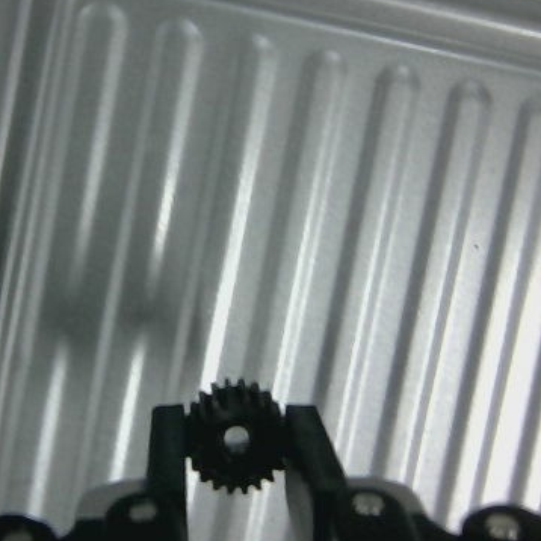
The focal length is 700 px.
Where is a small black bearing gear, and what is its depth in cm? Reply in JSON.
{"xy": [234, 425], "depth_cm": 14.4}
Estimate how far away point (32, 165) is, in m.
0.185
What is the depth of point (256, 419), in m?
0.145
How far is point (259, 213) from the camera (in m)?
0.189
